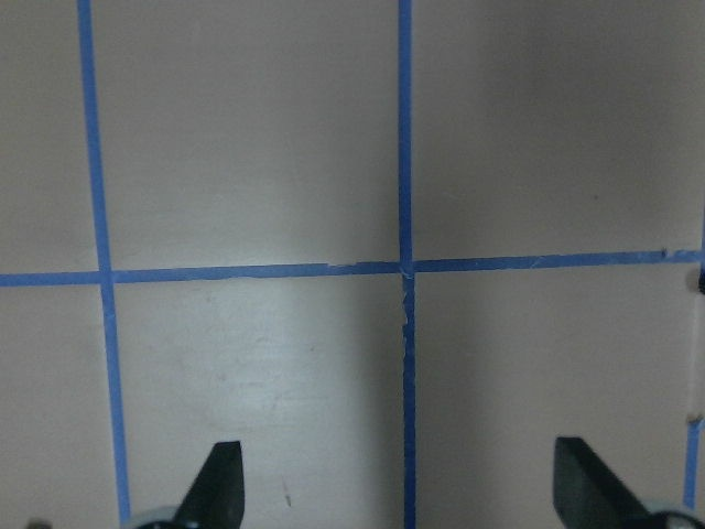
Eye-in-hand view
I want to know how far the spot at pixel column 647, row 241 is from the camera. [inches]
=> 16.1 inches.
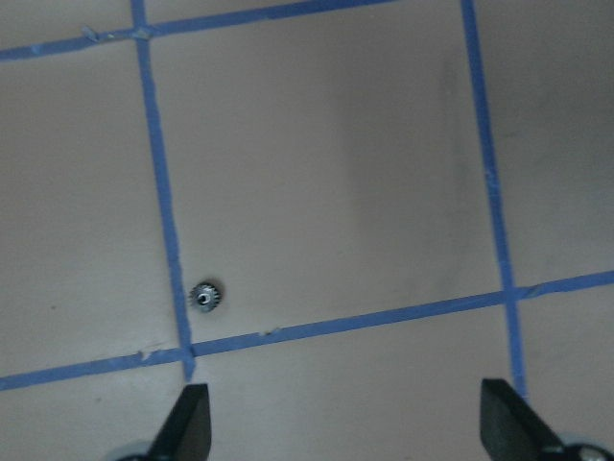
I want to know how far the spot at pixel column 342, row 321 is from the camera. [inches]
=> 13.3 inches.
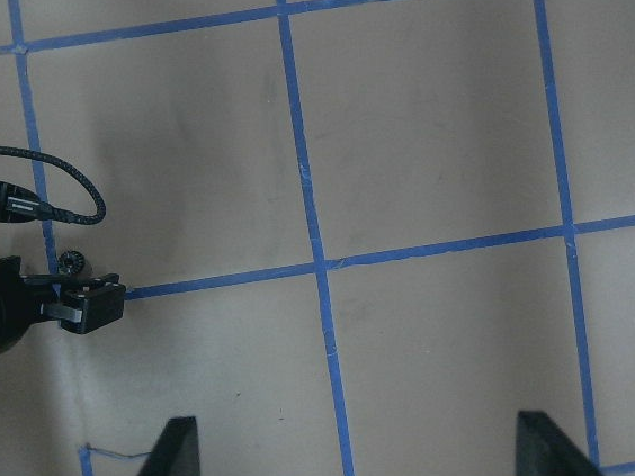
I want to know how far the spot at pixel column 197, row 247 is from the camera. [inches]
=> 19.3 inches.
